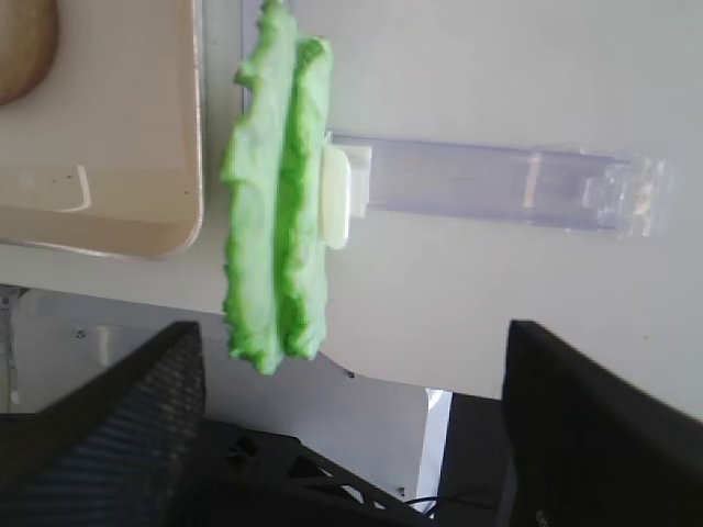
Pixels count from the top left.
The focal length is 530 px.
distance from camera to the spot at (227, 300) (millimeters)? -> 136 mm or so.
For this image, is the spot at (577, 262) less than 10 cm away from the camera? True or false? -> False
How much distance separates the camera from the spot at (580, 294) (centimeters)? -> Roughly 25.4 cm from the viewpoint.
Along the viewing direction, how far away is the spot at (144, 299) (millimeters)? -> Roughly 287 mm.
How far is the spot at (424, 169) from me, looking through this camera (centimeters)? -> Roughly 24.5 cm.
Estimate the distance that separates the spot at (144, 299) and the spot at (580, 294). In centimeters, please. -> They're about 22.1 cm apart.
